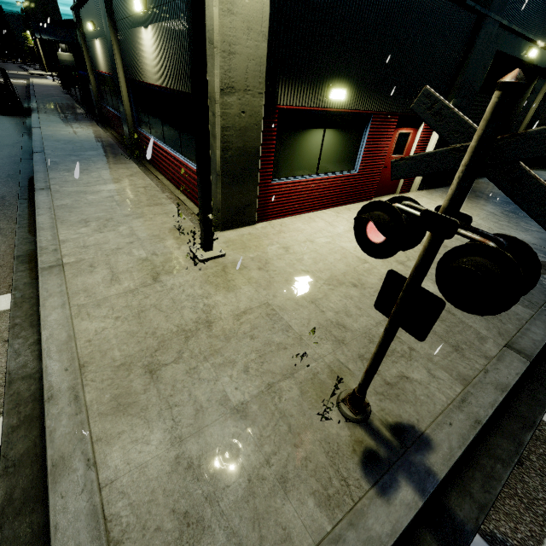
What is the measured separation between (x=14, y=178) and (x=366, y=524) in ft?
37.6

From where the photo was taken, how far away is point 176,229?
6.00m

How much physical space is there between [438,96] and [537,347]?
171 inches

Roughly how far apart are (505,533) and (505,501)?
293 millimetres

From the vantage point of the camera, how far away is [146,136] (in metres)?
9.67

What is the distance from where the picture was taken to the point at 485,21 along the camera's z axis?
7547 mm

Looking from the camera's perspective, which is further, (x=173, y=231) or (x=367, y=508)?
(x=173, y=231)

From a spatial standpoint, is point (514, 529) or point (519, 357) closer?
point (514, 529)

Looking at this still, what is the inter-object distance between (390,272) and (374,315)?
229 cm

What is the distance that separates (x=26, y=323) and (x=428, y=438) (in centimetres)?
517

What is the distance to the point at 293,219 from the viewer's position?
7027 millimetres

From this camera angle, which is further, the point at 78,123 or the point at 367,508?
the point at 78,123

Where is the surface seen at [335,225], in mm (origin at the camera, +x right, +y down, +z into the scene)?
(1602, -1209, 6973)

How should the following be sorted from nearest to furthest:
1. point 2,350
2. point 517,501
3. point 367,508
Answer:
point 367,508
point 517,501
point 2,350

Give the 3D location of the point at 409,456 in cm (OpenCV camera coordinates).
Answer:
(132, 177, 263)

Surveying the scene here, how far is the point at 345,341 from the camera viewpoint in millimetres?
3791

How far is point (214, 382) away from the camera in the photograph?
3098 millimetres

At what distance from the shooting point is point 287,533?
2.12 m

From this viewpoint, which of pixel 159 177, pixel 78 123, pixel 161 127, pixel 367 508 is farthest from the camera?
pixel 78 123

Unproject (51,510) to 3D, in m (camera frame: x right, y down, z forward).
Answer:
(-1.69, 1.81, 2.08)

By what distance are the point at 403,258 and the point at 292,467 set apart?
15.8 feet

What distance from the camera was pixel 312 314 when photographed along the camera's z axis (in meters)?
4.18

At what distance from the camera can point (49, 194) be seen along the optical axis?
22.4 feet
